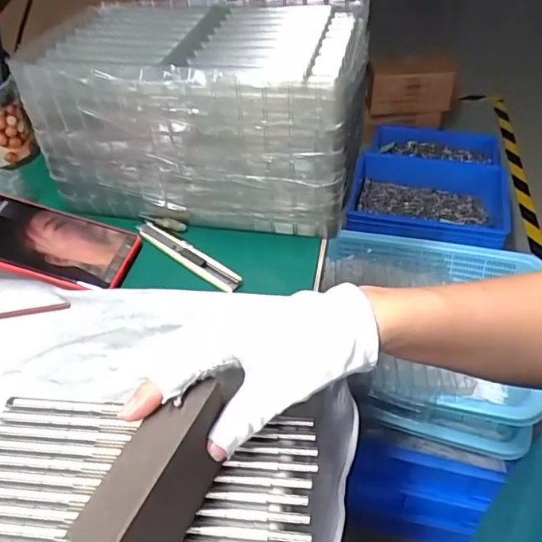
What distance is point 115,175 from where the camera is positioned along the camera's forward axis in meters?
0.463

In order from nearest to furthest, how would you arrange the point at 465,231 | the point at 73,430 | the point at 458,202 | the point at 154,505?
the point at 154,505, the point at 73,430, the point at 465,231, the point at 458,202

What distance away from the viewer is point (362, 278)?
0.879m

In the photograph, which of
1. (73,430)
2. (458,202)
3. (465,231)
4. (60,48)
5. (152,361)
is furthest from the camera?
(458,202)

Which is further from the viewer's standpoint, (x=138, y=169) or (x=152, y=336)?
(x=138, y=169)

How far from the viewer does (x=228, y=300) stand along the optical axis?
41.1cm

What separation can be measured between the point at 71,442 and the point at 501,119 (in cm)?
197.3

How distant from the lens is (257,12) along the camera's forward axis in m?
0.479

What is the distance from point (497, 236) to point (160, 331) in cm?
105.3

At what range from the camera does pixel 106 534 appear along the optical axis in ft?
0.742

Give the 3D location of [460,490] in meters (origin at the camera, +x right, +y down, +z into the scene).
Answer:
(0.289, 0.335, 0.802)

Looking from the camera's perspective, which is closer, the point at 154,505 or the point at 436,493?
the point at 154,505

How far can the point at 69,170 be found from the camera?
471mm

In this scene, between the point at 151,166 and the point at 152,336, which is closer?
the point at 152,336

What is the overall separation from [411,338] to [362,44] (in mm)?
256

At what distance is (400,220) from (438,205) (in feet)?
0.720

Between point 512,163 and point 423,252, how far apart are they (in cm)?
112.0

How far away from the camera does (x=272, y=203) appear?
453 mm

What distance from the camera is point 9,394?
1.203 feet

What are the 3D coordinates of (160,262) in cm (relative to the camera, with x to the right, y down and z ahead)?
(-9.8, -0.8, 46.3)

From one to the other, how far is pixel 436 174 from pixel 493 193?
16.4cm

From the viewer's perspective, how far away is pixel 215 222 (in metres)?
0.479

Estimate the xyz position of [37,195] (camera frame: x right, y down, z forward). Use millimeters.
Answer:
(-238, -77, 527)
